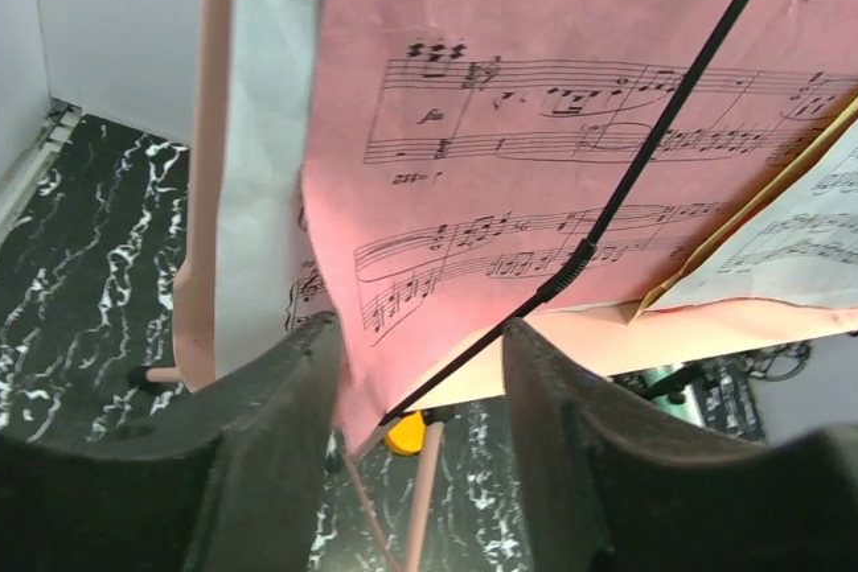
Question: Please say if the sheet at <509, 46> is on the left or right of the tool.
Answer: right

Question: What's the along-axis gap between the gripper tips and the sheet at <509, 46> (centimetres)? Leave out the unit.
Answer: 2.5

